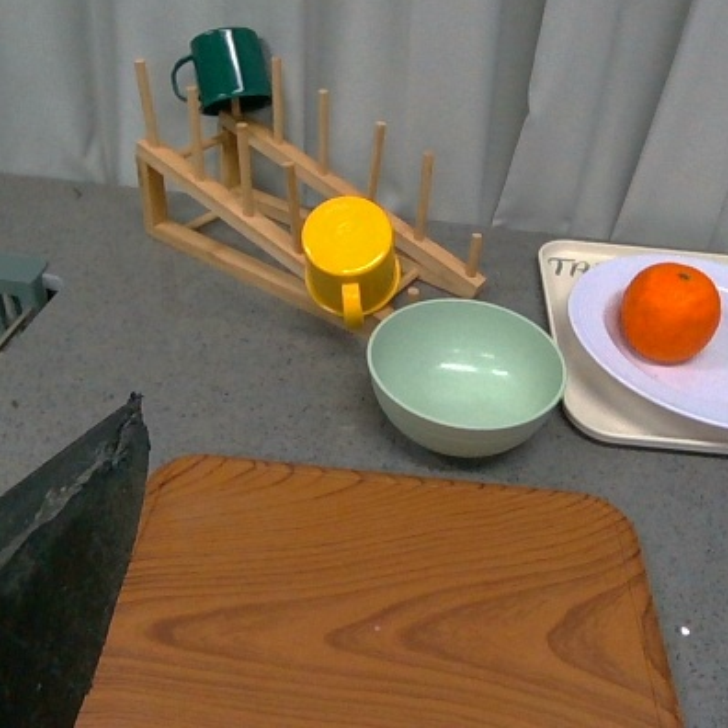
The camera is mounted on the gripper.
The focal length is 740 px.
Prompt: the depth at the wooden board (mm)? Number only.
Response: 393

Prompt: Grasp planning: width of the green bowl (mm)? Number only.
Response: 131

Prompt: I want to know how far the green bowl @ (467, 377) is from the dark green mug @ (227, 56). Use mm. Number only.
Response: 370

